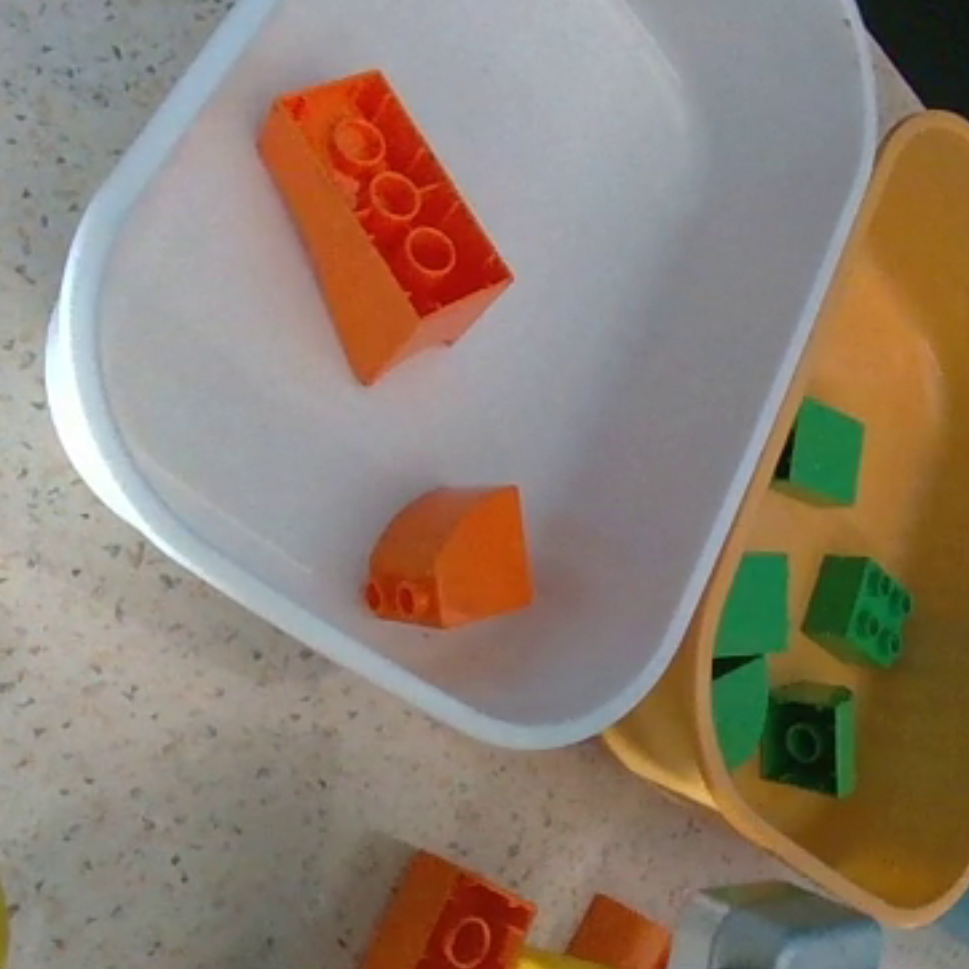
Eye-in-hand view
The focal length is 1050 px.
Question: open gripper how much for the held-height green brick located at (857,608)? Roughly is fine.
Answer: about 4 cm

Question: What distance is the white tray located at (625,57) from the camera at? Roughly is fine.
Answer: about 33 cm

